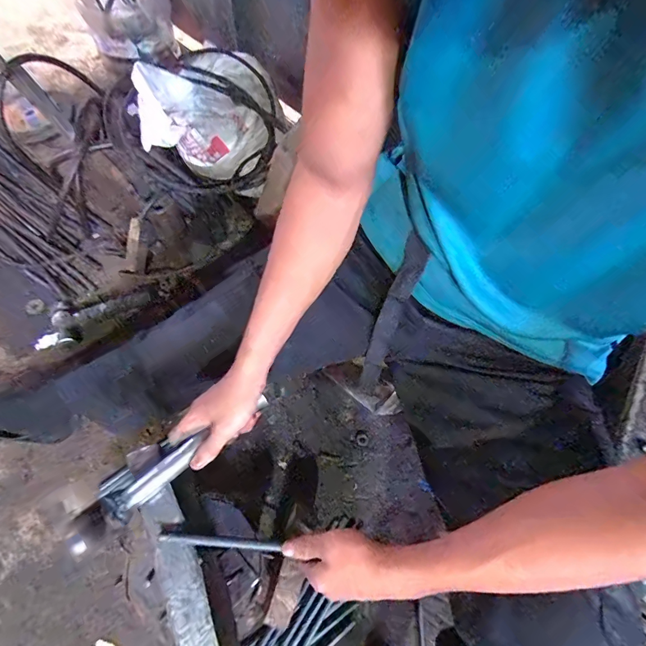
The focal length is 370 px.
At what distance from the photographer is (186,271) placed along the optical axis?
0.920m

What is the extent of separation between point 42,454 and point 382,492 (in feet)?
2.362

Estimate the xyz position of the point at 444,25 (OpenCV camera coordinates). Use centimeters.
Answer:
(6.6, -16.3, 20.4)

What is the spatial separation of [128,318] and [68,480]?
0.370 metres

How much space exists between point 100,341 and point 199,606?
68.2cm

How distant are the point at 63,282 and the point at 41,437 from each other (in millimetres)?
376

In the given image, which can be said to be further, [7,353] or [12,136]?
[12,136]

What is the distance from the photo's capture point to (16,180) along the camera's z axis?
1.099 metres

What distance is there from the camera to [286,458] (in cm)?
82.6

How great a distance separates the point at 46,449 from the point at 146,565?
1.327 feet

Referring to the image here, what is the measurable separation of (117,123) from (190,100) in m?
0.195

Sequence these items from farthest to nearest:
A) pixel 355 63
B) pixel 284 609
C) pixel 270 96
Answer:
pixel 270 96
pixel 284 609
pixel 355 63

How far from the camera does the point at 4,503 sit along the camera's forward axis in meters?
0.759

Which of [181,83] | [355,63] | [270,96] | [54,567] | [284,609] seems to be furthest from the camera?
[270,96]

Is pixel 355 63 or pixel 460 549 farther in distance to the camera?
pixel 460 549

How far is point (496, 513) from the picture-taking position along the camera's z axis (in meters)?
0.349

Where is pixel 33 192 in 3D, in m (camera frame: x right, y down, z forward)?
(-0.856, -0.385, 1.104)

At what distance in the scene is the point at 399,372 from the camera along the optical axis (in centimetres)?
46.7

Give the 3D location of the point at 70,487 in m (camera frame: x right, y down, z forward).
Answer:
(-0.516, 0.336, 0.762)

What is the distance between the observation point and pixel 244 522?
0.750 m

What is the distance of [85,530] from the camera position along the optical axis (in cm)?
37.0

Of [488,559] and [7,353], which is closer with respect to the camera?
[488,559]

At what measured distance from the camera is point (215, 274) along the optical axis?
954 mm
